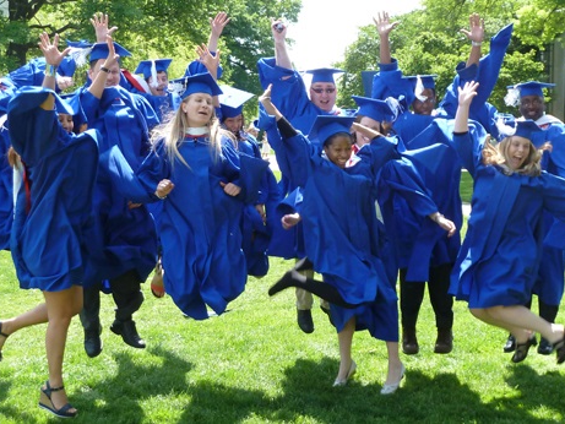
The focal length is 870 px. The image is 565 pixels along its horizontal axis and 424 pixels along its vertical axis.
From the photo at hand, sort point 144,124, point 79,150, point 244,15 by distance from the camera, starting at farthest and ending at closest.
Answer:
1. point 244,15
2. point 144,124
3. point 79,150

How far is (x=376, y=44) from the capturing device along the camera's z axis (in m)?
66.3

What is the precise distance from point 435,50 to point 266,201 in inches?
1459

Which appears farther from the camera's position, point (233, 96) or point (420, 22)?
point (420, 22)

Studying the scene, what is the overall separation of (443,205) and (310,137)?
1.28 meters

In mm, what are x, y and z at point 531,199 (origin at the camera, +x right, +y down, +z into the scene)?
(1559, -81, 5413)

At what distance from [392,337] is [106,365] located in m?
2.19

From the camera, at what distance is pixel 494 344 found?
22.7ft

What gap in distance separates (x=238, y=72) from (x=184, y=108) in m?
40.1

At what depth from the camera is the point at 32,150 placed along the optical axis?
16.4ft

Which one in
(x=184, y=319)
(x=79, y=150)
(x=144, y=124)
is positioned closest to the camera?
(x=79, y=150)

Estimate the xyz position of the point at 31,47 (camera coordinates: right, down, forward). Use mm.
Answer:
(-8076, -5300, 28041)

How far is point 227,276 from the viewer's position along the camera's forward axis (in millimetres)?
5526

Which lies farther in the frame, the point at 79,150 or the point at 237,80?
the point at 237,80

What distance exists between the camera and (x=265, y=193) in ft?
22.4

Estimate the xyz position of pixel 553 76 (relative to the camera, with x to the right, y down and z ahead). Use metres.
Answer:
(15.03, -7.51, 47.92)

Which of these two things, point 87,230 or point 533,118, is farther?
point 533,118

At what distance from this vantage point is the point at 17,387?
590cm

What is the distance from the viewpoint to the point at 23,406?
5527 mm

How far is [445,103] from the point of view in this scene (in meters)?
7.09

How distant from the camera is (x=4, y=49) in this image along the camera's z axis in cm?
2776

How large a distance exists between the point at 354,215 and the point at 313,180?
13.7 inches

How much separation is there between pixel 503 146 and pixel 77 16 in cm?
2458
